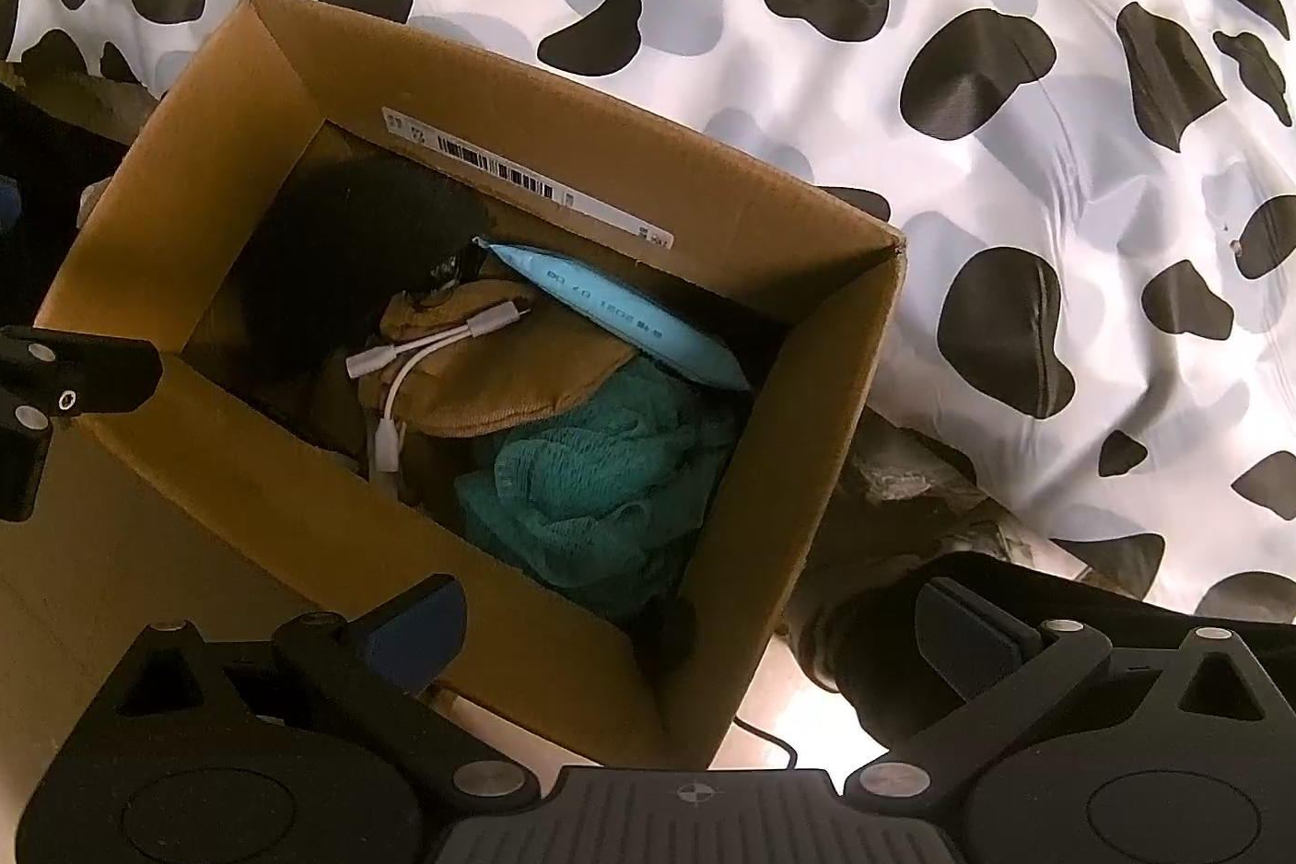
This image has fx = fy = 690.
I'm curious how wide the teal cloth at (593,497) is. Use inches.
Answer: Around 2.9 in.
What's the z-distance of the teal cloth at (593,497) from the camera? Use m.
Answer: Around 0.235 m.
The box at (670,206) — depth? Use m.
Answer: Around 0.219 m.
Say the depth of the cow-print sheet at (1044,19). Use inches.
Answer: Around 8.9 in.
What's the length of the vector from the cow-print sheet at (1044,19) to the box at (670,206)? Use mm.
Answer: Around 182 mm.
